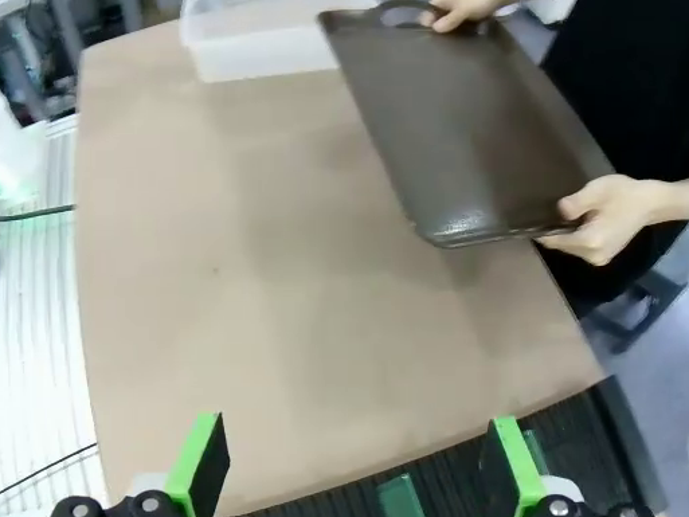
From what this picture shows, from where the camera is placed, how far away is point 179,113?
2.393ft

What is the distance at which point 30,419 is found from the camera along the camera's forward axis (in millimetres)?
587

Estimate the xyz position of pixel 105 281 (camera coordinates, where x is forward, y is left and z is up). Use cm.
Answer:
(56.9, 30.8, -2.5)

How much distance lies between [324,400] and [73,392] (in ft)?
1.311

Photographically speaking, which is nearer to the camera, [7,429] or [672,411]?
[7,429]

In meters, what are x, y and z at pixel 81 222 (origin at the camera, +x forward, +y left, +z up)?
(0.614, 0.373, 0.057)

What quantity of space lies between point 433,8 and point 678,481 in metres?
1.658

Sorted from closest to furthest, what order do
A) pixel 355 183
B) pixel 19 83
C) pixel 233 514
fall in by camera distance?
pixel 233 514, pixel 355 183, pixel 19 83

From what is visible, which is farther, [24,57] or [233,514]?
[24,57]

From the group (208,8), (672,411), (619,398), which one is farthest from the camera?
(672,411)

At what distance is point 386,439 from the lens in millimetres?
487

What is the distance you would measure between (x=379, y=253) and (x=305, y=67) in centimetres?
37.5

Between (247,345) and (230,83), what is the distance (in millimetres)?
468

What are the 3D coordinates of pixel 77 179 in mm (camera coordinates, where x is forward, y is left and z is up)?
(656, 409, 128)

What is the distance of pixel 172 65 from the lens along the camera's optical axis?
0.796 meters

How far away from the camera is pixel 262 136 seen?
2.314 ft

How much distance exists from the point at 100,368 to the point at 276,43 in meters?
0.534

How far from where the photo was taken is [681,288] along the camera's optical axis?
117.6cm

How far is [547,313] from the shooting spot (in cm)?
57.6

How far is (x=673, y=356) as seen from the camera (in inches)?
59.09

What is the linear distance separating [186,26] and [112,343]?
0.512 meters

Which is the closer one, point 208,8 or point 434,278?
point 434,278

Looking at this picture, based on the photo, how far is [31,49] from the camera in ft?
5.722
